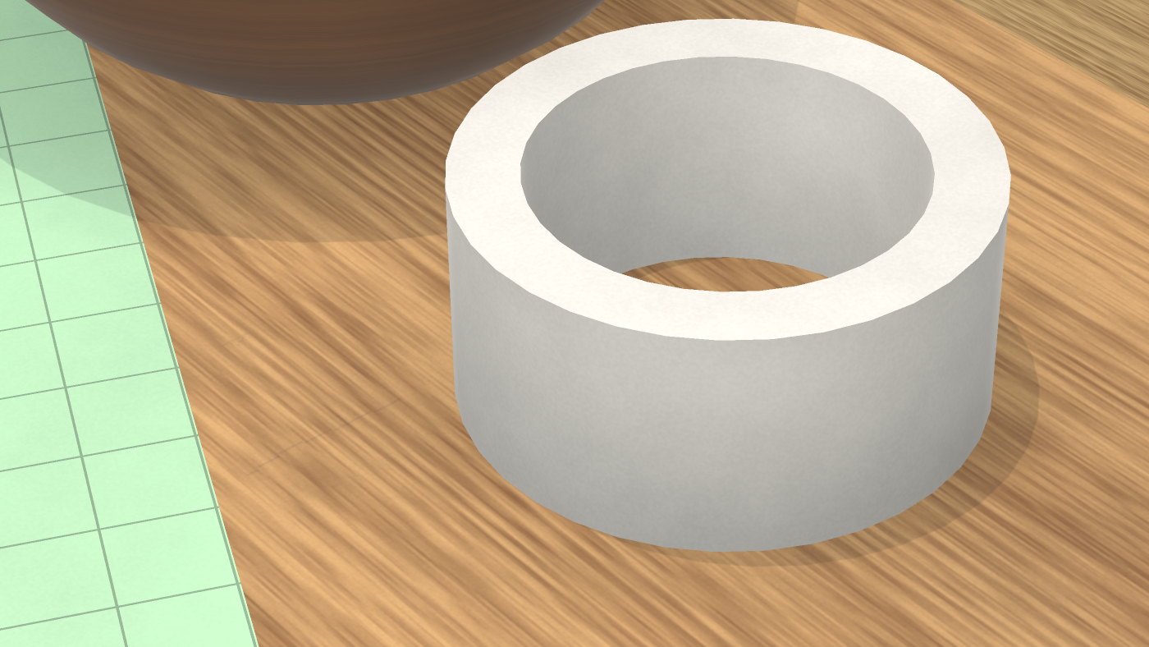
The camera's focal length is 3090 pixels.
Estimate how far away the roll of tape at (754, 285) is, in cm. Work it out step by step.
Physical size: about 10.0 cm
Opposite edges: (450, 285), (1000, 285)
Apparent size = 1000 - 450 = 550 px
Depth = focal length * physical size / apparent size = 3090 * 10.0 / 550 = 56.2 cm
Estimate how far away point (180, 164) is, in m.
0.66
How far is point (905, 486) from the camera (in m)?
0.56
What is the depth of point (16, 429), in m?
0.58
